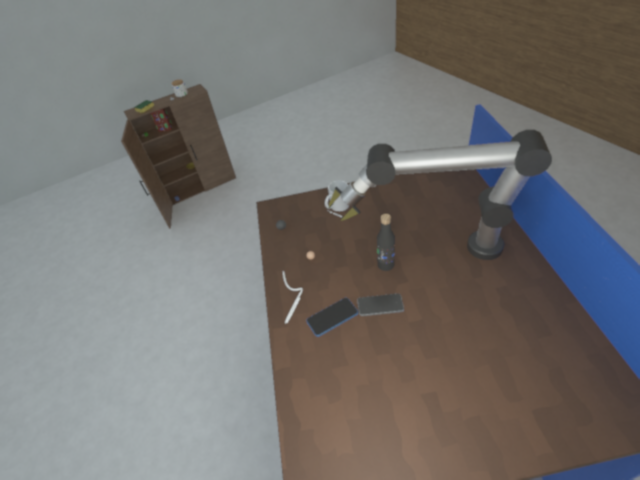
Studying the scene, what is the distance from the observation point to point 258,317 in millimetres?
2451

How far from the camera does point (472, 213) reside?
1.53 m

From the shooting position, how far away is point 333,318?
127.4cm

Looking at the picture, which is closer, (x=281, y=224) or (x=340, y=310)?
(x=340, y=310)

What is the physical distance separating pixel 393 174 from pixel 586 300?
68.8 cm

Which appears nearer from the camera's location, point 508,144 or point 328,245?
point 508,144

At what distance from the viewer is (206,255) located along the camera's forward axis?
287.5cm

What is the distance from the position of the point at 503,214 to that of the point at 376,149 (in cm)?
44.0

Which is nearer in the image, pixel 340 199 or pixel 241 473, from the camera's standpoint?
pixel 340 199

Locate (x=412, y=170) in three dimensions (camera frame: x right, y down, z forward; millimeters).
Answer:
(281, -211, 1203)

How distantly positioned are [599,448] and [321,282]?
870 millimetres

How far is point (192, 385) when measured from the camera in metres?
2.19

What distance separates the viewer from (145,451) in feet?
6.50

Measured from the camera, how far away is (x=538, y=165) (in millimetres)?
1083

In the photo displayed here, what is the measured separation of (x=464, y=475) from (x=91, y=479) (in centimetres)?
184.8

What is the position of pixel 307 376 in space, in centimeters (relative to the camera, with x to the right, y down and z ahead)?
(-3.7, 39.9, 115.8)

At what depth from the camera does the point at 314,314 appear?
129.3 cm
